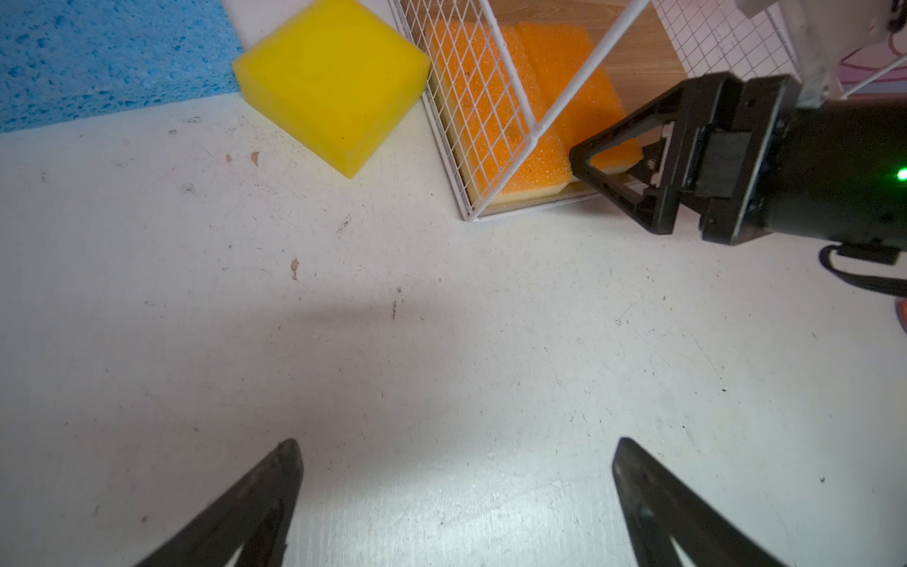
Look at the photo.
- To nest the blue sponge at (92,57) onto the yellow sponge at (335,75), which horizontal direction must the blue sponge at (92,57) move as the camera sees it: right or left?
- Right.
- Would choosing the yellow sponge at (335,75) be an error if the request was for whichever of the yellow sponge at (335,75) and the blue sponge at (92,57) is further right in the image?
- No.
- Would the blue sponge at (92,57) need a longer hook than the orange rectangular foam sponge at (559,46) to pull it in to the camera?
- No.
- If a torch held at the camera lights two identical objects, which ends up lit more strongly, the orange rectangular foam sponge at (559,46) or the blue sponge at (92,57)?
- The blue sponge.
